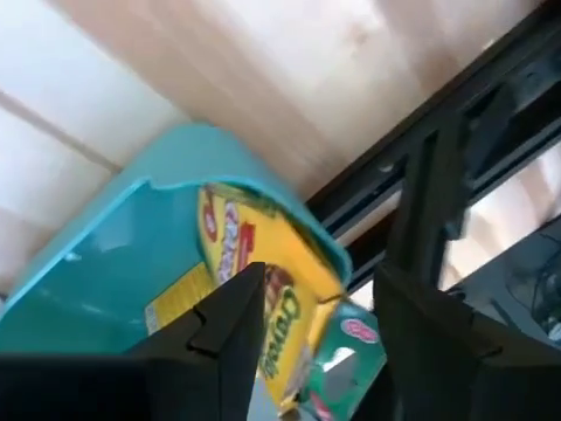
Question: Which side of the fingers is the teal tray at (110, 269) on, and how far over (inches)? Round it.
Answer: left: 4

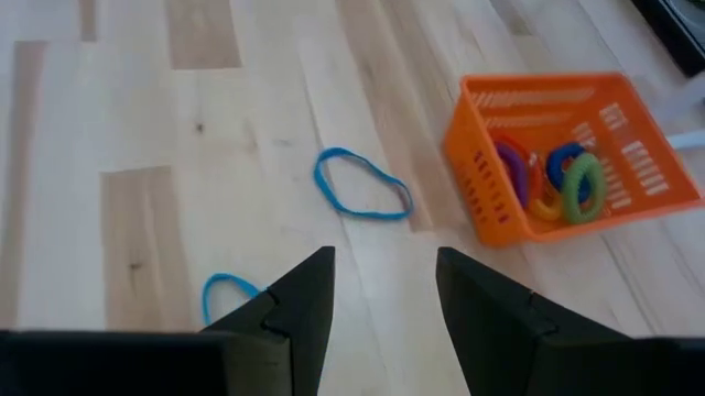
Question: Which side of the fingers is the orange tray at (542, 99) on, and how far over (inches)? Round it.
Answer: right: 5

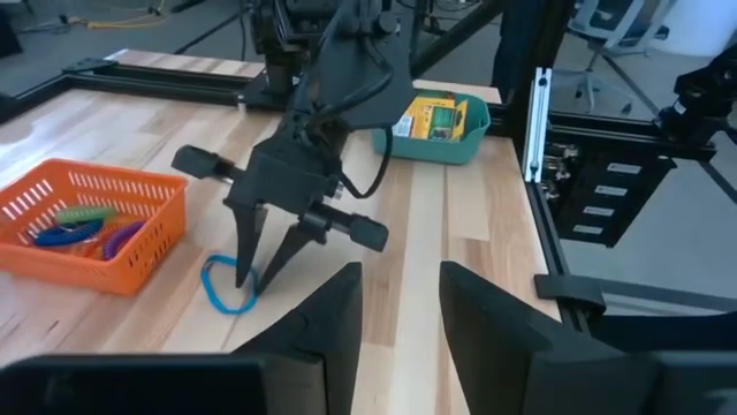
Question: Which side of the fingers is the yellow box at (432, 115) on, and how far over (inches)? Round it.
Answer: right: 3

